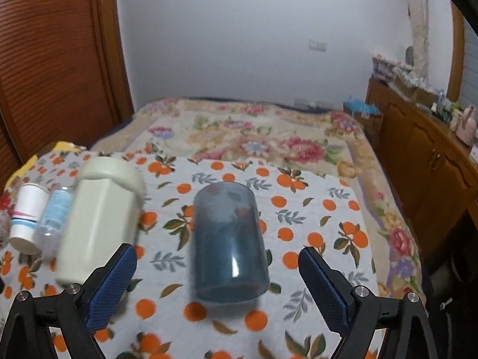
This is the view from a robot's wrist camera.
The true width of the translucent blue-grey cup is 6 centimetres.
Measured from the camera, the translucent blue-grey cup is 15 centimetres away.
